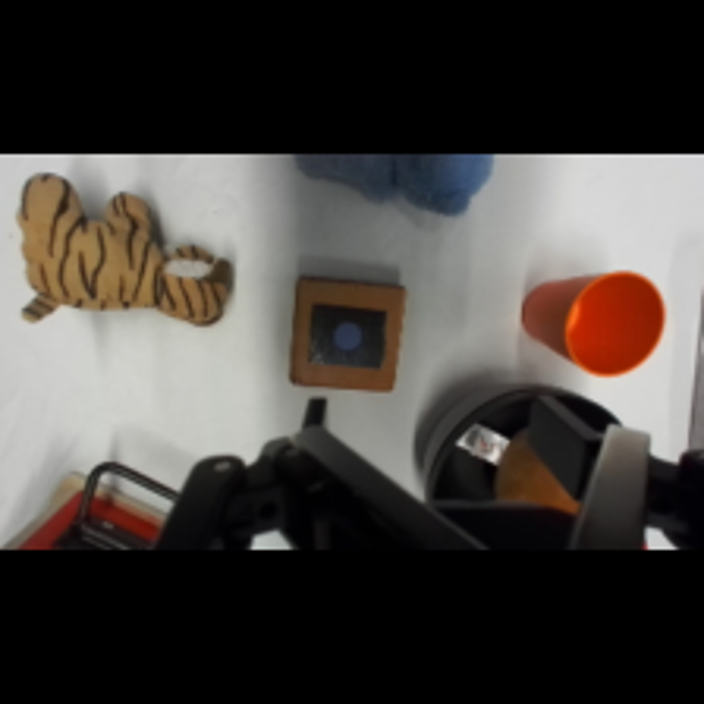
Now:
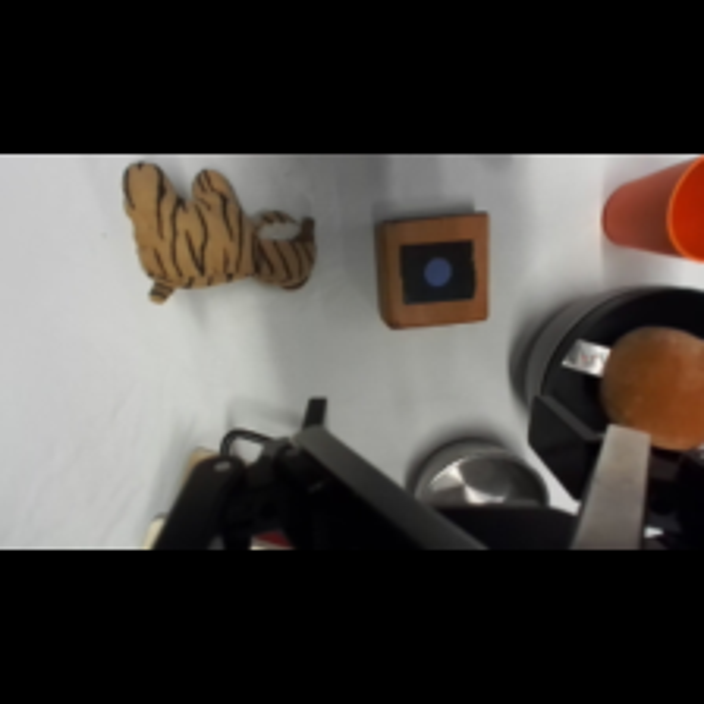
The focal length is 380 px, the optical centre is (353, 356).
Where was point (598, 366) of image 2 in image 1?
[495, 454]
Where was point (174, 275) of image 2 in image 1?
[59, 293]
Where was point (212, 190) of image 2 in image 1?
[125, 214]
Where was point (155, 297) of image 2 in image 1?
[29, 314]
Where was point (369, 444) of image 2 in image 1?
hidden
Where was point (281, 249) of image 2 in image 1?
[185, 286]
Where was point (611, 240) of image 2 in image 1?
[528, 334]
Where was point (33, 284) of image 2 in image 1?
out of view
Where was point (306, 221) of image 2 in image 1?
[221, 262]
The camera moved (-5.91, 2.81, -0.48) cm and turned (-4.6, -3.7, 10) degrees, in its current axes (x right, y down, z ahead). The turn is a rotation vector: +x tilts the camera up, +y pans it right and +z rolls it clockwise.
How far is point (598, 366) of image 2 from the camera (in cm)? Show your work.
Same point in image 1: (495, 454)
Lens distortion: small
Corrected for the turn = (495, 454) rotated by (4.6, 3.7, -10) degrees = (534, 396)
Shift in x = 534 - 598 = -64 px
Pixels from centre = 534 - 353 = 181 px
Depth = (focal length * move right - pixels from centre * move ahead) / shift = (380 * (-5.91) - 181 * (-0.48)) / (-64) = (-2245.8 - (-86.88)) / (-64) = -2158.92 / (-64) = 33.7 cm
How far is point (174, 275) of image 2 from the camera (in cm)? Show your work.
Same point in image 1: (59, 293)
Lens distortion: small
Corrected for the turn = (59, 293) rotated by (4.6, 3.7, -10) degrees = (85, 314)
Shift in x = 85 - 174 = -89 px
Pixels from centre = 85 - 353 = -268 px
Depth = (focal length * move right - pixels from centre * move ahead) / shift = (380 * (-5.91) - (-268) * (-0.48)) / (-89) = (-2245.8 - 128.64) / (-89) = -2374.44 / (-89) = 26.7 cm
